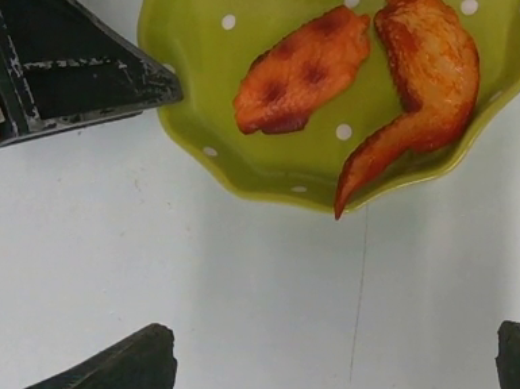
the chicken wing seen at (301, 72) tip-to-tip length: 77 millimetres
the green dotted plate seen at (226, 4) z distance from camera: 293 millimetres
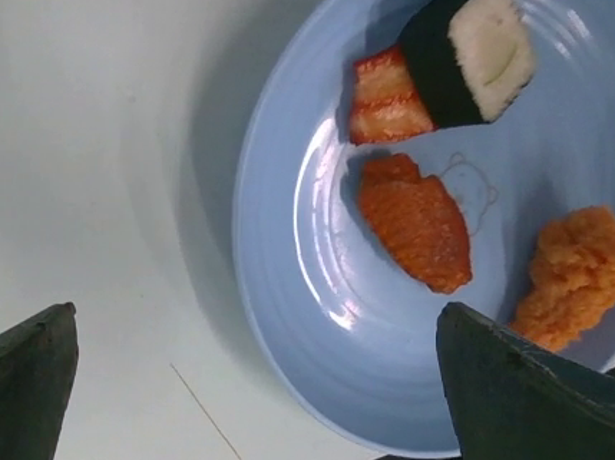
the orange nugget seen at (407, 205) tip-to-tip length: 62 millimetres
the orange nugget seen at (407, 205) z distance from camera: 228 millimetres
